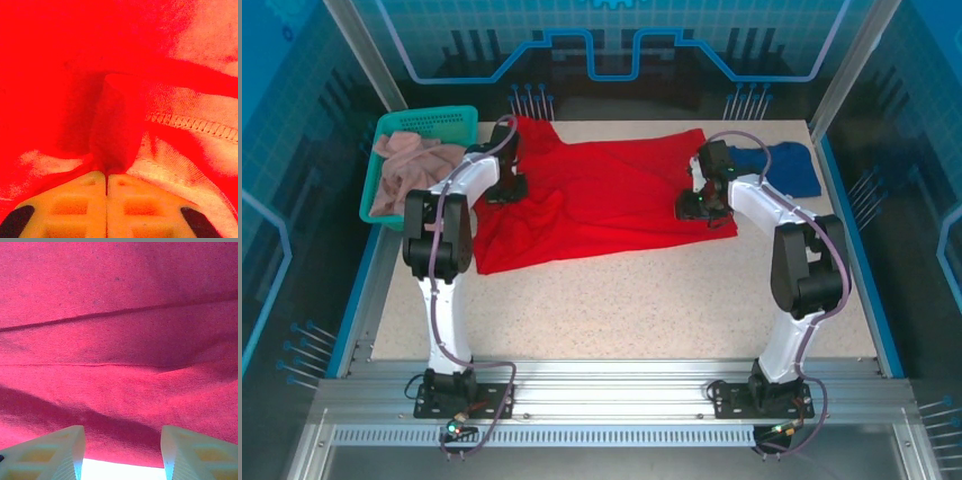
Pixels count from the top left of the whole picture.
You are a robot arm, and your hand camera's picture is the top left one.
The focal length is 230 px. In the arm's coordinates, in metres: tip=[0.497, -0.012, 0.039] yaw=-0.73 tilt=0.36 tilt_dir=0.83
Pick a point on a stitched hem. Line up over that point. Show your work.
Stitched hem: pixel (209, 129)
Spot straight below the gripper: (107, 163)
Gap right in the image ≈ 0.044 m
Gap up in the image ≈ 0.020 m
Image right, in the arm's axes = (cos(yaw), sin(yaw)) = (cos(-0.73), sin(-0.73)) = (0.745, -0.667)
Image up, in the arm's axes = (-sin(yaw), cos(yaw)) = (0.667, 0.745)
Move = gap right × image right + gap up × image up = 0.044 × (0.745, -0.667) + 0.020 × (0.667, 0.745) = (0.046, -0.014) m
Goal = tip + move = (0.497, -0.012) + (0.046, -0.014) = (0.543, -0.026) m
Length of the move = √(0.046² + (-0.014)²) = 0.048 m
Lined up to begin with (within 0.02 m)? 0.048 ≥ 0.02, so no
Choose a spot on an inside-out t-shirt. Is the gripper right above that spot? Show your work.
Inside-out t-shirt: pixel (115, 129)
Spot straight below the gripper: (107, 163)
Gap right in the image ≈ 0.003 m
Gap up in the image ≈ 0.022 m
Image right, in the arm's axes = (cos(yaw), sin(yaw)) = (cos(-0.73), sin(-0.73)) = (0.745, -0.667)
Image up, in the arm's axes = (-sin(yaw), cos(yaw)) = (0.667, 0.745)
Move = gap right × image right + gap up × image up = 0.003 × (0.745, -0.667) + 0.022 × (0.667, 0.745) = (0.017, 0.014) m
Goal = tip + move = (0.497, -0.012) + (0.017, 0.014) = (0.514, 0.002) m
Length of the move = √(0.017² + 0.014²) = 0.022 m
Lined up (within 0.02 m)? 0.022 ≥ 0.02, so no
